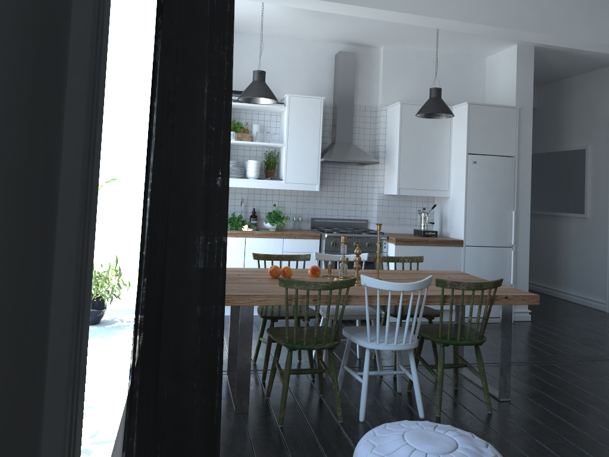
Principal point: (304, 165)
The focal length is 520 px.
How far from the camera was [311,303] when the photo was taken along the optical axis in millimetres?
3034

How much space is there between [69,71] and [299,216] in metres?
5.40

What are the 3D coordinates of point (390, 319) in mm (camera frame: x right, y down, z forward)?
(898, 1600, 5471)

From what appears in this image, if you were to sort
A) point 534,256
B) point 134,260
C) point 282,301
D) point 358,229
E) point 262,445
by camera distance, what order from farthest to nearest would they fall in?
point 534,256
point 358,229
point 282,301
point 262,445
point 134,260

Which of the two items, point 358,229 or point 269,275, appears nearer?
point 269,275

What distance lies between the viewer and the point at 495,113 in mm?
5761

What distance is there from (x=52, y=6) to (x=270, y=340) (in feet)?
11.1

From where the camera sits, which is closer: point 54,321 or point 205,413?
point 205,413

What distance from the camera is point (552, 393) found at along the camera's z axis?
3624 mm

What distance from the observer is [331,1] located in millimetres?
3905

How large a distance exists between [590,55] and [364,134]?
9.38ft

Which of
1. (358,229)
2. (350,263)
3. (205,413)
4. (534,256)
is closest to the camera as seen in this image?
(205,413)

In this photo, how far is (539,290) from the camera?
7709 mm

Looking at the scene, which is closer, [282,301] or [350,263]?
[282,301]

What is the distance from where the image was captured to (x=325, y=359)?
373cm

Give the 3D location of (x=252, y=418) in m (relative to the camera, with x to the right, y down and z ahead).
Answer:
(-0.30, 1.45, 3.01)

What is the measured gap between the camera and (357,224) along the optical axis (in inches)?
245

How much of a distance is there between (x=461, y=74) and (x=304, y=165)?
2.35 metres

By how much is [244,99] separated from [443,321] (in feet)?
10.3

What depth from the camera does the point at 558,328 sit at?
5516mm

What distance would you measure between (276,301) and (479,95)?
4534 millimetres

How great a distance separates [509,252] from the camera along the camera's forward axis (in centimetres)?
573

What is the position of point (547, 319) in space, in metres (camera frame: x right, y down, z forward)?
(2.75, 1.74, 5.92)
